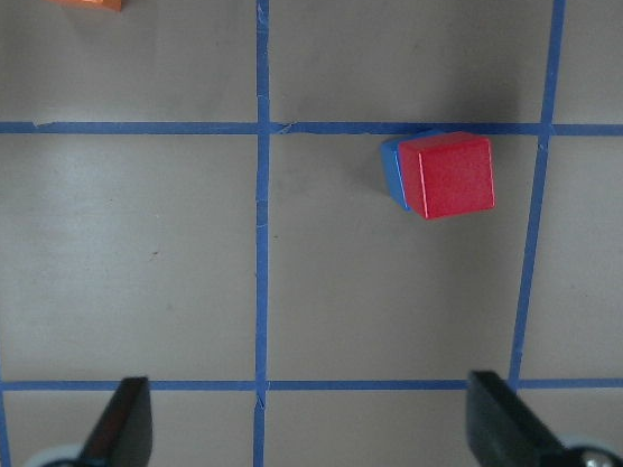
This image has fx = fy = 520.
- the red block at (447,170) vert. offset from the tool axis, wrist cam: 53 mm up
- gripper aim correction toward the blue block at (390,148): 89 mm to the right and 68 mm up
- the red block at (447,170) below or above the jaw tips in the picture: above
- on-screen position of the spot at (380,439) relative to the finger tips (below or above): below
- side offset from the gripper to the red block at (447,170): 118 mm to the right
